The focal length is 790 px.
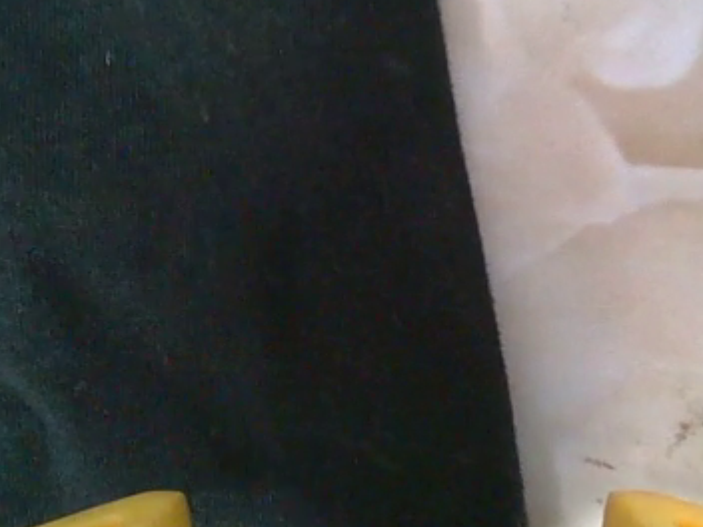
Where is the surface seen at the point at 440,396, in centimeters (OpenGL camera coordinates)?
(1.1, -1.7, -10.0)

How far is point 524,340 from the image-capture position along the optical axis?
0.100m

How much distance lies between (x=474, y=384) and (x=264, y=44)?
0.162 ft

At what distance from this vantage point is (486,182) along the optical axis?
9.5cm

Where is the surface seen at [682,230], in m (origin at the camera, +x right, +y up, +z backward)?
(0.039, 0.004, -0.091)

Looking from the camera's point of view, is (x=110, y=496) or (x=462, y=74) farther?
(x=110, y=496)

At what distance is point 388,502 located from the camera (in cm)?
10.5

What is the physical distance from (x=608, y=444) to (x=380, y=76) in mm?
56

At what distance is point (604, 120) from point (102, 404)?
0.255 ft

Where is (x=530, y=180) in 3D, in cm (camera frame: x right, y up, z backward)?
(2.2, 1.0, -9.4)

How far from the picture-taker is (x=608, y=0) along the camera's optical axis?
8.4 centimetres

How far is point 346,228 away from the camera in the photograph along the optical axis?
0.098 m

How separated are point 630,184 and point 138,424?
0.243ft

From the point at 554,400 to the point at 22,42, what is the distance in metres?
0.081

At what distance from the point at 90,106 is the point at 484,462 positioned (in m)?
0.067

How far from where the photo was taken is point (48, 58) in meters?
0.098

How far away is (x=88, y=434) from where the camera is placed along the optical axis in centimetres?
11.5

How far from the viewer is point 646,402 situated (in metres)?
0.099

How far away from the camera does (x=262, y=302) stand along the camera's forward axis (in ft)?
0.340
